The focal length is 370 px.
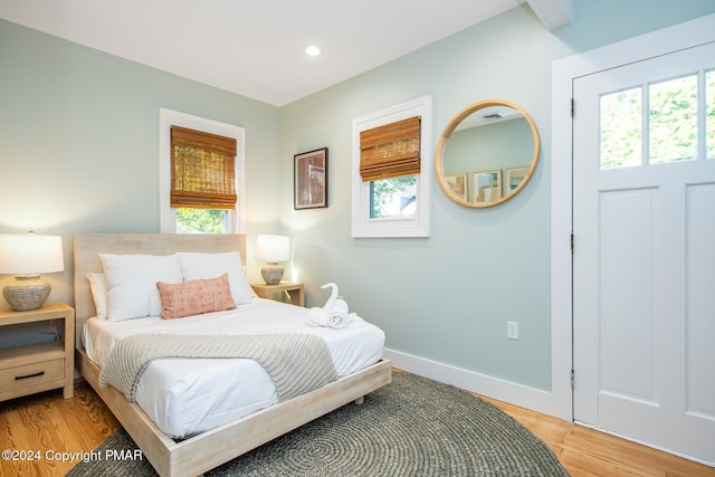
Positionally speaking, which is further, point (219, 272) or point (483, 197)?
point (219, 272)

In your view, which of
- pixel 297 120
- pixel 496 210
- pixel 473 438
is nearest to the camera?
pixel 473 438

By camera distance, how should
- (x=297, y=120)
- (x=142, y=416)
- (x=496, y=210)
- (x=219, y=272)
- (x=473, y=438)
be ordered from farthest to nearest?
(x=297, y=120) > (x=219, y=272) > (x=496, y=210) > (x=473, y=438) > (x=142, y=416)

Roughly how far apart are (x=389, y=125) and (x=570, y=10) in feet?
4.67

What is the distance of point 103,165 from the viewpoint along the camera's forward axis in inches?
118

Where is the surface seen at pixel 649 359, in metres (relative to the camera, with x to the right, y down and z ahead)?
(1.57, 0.65, 1.97)

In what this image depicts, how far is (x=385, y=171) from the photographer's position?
3139 millimetres

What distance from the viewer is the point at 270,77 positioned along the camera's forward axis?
136 inches

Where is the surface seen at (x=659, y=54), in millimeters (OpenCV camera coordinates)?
(1584, -966, 1918)

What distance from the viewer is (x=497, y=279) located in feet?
8.21

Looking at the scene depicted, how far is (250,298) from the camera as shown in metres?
3.17

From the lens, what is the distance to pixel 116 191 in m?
3.07

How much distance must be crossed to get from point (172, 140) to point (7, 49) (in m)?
1.17

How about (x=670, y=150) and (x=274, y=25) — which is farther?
(x=274, y=25)

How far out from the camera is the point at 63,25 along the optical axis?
103 inches

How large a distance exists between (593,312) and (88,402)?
3248mm

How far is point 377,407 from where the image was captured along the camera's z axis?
7.70 ft

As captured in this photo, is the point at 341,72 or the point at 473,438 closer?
the point at 473,438

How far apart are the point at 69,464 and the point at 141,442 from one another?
0.47 meters

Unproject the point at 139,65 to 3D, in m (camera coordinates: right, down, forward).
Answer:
(-1.89, -1.50, 3.16)

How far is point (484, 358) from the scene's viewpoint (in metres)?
2.58

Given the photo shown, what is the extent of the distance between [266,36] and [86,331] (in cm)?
254

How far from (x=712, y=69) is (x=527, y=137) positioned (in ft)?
2.89
